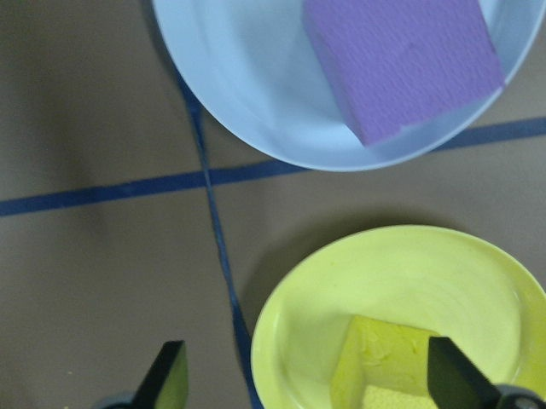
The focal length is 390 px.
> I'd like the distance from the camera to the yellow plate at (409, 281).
26.6 centimeters
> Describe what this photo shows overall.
Two plates, one pale blue and one yellow, sit on a greyish-brown surface crossed by dark blue lines. The blue plate holds a purple block and the yellow plate holds a yellow block. Dark gripper fingers poke in at the bottom of the view.
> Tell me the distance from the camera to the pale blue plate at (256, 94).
22.9 centimeters
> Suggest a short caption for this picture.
Two colorful blocks on two plates
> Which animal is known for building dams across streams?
Beavers are known for building dams across streams.
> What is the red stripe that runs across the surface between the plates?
The stripe running between the plates is dark blue, not red.
